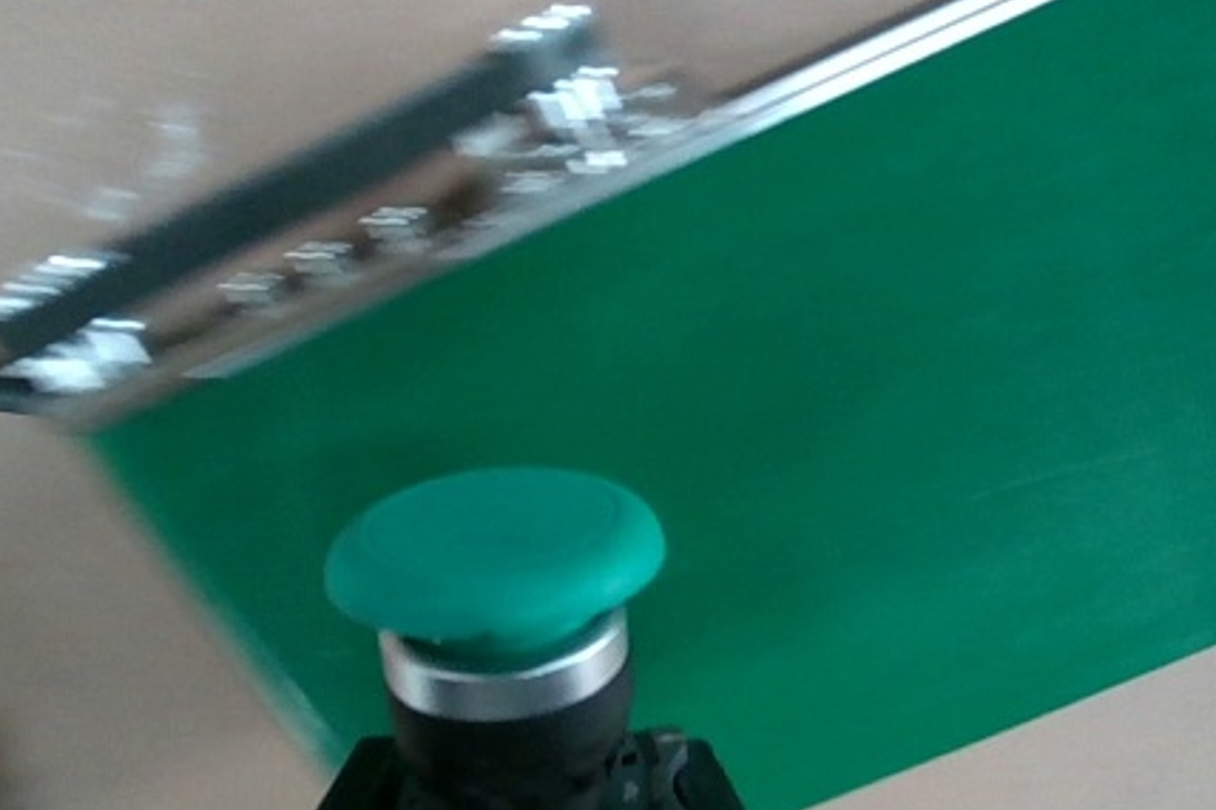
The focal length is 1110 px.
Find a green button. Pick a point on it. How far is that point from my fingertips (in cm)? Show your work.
Where the fingertips would meet: pixel (539, 795), depth ≈ 16.4 cm
Green button: pixel (490, 564), depth ≈ 12.4 cm
Ahead = object depth − fingertip depth = 12.4 − 16.4 = -4.0 cm
Right of the fingertips ≈ -0.3 cm
Down from the fingertips ≈ -4.1 cm
Total distance = √(ahead² + right² + down²) = √((-4.0)² + (-0.3)² + (-4.1)²) = 5.7 cm
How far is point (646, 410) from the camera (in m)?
0.205
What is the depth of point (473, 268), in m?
0.192
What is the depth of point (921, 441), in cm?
21.2
